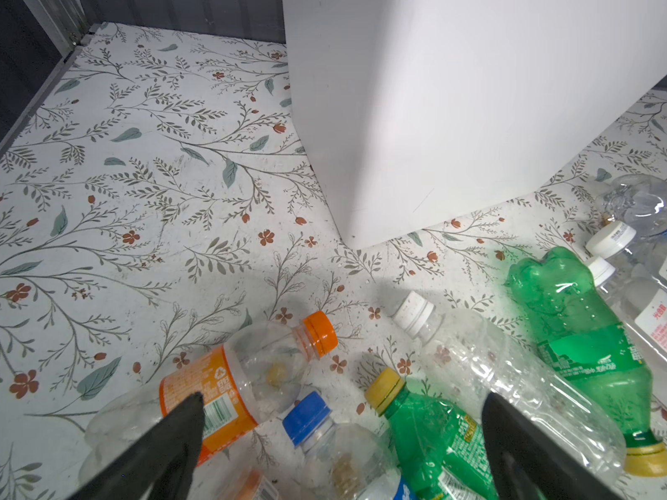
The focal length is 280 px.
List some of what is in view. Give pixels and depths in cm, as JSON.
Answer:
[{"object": "orange-labelled bottle", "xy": [235, 380], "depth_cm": 17.6}]

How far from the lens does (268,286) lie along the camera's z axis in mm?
266

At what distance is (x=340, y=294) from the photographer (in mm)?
268

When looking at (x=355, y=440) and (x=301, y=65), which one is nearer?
(x=355, y=440)

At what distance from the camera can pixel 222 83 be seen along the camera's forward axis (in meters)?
0.390

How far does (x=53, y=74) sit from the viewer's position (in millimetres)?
443

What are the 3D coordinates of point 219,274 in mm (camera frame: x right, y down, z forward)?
(-107, 22, 268)

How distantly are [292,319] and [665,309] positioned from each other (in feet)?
1.065

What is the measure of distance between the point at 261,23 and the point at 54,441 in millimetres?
536

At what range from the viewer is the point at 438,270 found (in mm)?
287

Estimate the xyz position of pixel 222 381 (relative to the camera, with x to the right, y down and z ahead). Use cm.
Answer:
(-6.8, 7.5, 17.5)

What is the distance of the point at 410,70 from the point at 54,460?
0.320 meters

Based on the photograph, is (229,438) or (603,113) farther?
(603,113)

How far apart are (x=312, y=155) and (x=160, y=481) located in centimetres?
28.3

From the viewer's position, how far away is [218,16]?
0.450 meters

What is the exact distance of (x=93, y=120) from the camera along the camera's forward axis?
341mm

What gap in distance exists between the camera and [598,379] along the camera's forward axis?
200 mm

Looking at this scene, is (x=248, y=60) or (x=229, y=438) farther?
(x=248, y=60)
